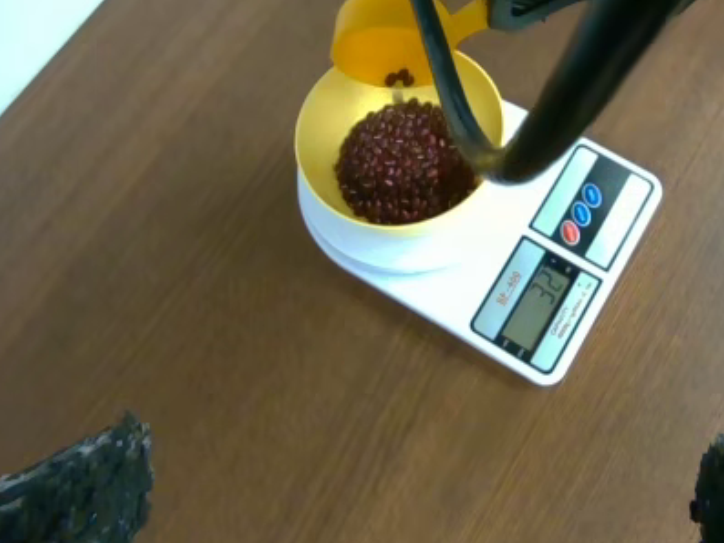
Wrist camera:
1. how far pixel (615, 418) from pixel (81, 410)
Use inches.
About 13.5 inches.
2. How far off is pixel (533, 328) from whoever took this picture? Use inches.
Around 13.6 inches.
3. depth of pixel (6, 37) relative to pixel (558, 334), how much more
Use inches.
My estimate is 5.8 inches.
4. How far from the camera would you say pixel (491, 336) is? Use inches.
That's 13.6 inches.
